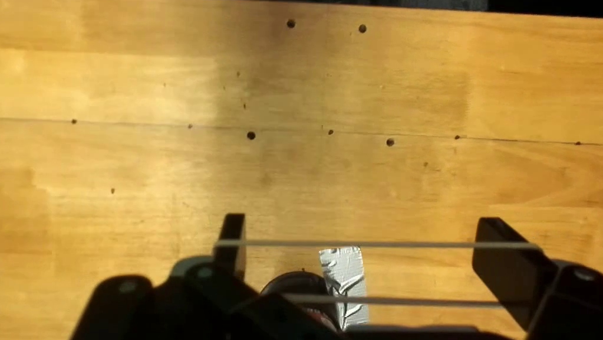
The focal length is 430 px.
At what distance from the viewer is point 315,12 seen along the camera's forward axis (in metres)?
0.480

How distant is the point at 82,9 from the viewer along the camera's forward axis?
1.497ft

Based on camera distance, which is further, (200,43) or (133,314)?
(200,43)

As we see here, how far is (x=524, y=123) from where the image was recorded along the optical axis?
0.513 metres

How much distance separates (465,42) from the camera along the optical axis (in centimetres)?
49.8

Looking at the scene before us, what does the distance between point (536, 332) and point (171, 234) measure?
0.443 metres

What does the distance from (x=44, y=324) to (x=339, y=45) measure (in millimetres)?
460

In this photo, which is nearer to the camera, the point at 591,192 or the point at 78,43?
the point at 78,43

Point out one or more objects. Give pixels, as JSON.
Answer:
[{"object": "light rubber band", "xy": [401, 244]}]

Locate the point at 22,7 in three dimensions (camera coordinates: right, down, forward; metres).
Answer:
(-0.299, -0.175, 0.450)

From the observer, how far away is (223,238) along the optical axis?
0.451 ft

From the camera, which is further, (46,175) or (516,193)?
(516,193)

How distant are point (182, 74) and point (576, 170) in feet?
1.533

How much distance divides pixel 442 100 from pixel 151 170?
33.9 centimetres

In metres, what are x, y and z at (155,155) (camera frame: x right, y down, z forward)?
(-0.163, -0.016, 0.477)

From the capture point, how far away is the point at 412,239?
513 millimetres

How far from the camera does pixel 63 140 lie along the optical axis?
1.529 feet

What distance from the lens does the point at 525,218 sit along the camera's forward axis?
1.715ft
